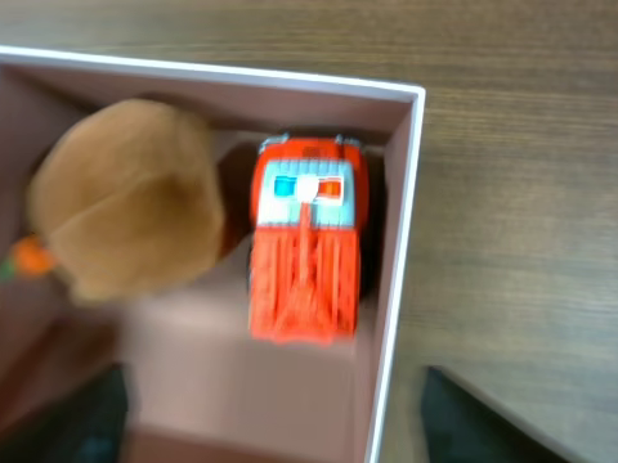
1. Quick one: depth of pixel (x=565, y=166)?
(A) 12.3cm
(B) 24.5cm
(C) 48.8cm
B
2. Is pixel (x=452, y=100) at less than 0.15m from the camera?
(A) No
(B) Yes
A
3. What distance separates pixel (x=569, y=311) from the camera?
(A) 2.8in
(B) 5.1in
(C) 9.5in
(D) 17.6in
C
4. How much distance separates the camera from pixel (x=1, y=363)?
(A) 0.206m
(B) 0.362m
A
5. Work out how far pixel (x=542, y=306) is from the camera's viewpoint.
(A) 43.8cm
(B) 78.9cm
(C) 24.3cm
C
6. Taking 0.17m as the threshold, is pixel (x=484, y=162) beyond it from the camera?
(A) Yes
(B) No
A
